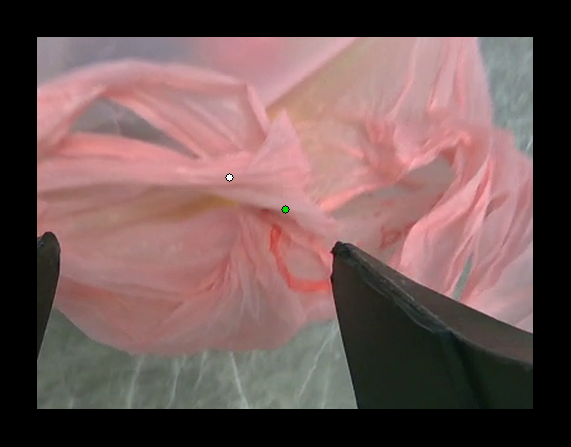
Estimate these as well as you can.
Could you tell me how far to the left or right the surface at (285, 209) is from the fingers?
3.1 cm to the right

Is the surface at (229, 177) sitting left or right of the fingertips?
right

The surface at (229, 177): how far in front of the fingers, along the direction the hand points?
2.9 cm

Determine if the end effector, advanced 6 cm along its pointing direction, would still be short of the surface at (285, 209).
nope

